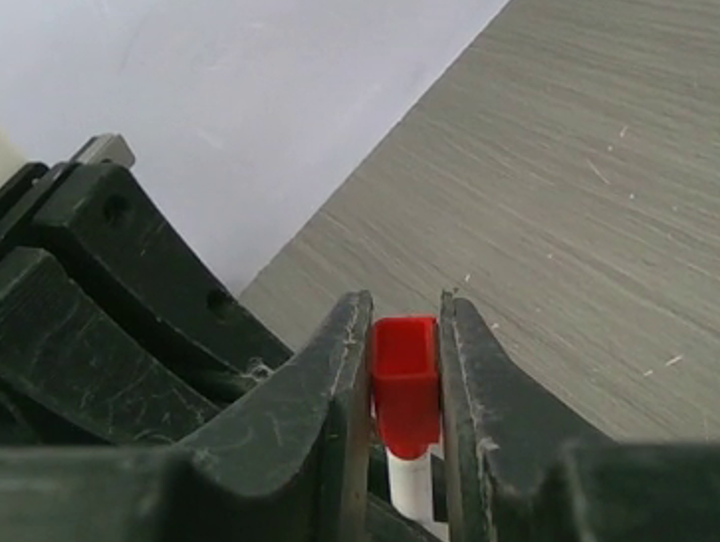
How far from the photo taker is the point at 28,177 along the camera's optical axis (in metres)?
0.169

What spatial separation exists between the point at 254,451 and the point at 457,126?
63.6 centimetres

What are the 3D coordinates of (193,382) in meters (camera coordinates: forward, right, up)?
(0.175, -0.036, -0.024)

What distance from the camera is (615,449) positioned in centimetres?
3.4

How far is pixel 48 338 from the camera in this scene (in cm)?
15.2

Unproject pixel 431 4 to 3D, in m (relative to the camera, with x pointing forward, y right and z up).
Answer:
(0.805, 0.076, 0.282)

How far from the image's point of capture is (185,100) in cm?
72.4

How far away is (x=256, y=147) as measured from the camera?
778 mm

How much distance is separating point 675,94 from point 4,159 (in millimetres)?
508

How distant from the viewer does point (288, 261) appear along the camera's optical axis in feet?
2.392

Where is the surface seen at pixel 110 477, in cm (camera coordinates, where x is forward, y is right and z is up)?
(3.5, -1.1, -0.9)

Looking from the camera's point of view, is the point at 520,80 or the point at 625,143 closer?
the point at 625,143

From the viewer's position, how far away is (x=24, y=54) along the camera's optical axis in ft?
2.114

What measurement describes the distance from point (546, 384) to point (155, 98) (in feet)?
1.430

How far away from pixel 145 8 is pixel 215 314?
1.867ft

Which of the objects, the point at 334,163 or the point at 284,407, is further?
the point at 334,163

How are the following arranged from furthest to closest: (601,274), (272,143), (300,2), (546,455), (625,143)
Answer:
(272,143) > (300,2) > (625,143) > (601,274) > (546,455)

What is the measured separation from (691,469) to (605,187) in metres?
0.548

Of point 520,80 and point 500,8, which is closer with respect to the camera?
point 520,80

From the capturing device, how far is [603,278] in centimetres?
51.2

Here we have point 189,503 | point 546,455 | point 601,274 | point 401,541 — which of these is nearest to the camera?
point 189,503

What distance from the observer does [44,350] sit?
151 millimetres

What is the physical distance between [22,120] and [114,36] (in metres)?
0.103
